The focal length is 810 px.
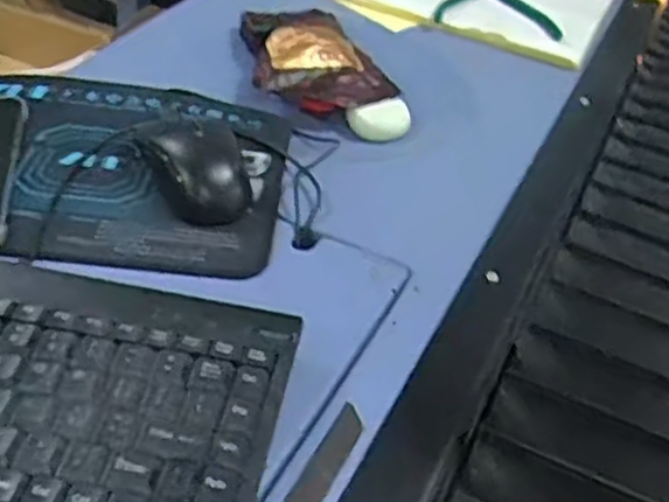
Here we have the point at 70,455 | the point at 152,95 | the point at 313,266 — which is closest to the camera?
the point at 70,455

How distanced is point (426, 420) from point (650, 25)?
60.5 centimetres

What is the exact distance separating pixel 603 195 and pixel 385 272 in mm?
202

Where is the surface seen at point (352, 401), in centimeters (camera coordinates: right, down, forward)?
(0.9, 7.6, 41.4)

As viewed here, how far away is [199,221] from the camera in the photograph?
50.4cm

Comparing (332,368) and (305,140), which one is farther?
(305,140)

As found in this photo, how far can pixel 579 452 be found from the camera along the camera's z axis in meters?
0.421

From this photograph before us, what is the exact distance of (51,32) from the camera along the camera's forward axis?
3.985 feet

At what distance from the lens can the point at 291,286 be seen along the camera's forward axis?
478 mm

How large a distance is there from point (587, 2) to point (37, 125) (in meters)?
0.571

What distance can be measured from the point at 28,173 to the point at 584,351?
0.361 m

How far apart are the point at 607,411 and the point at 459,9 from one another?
46.6 cm

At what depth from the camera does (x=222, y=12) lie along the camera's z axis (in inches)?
30.04

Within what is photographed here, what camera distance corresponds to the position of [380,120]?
0.647 metres

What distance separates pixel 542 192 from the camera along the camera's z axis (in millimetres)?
578

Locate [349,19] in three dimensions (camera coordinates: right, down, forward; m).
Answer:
(0.015, -0.222, 0.771)

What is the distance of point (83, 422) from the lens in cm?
36.2

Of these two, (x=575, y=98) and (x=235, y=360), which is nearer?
(x=235, y=360)

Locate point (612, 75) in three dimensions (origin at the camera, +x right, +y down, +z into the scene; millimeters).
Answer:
(256, -162, 734)

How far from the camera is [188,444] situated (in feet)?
1.174

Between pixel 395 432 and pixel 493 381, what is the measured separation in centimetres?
7.3

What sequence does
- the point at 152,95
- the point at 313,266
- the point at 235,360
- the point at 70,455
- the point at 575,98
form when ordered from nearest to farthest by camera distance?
the point at 70,455 < the point at 235,360 < the point at 313,266 < the point at 152,95 < the point at 575,98

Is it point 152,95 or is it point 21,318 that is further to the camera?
point 152,95
